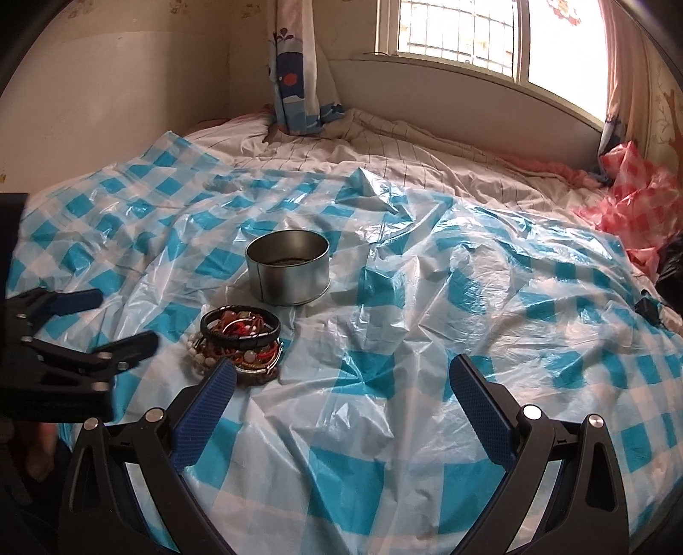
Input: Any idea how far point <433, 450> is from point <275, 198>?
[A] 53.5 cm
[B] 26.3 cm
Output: A
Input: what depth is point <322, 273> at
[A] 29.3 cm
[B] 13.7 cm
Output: A
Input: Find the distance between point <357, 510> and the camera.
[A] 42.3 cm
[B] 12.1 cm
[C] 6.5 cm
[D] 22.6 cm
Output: B
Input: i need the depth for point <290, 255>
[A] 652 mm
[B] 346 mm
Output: B
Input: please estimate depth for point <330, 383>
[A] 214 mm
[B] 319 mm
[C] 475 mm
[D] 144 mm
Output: A
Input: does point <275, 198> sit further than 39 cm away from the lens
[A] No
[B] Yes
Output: B
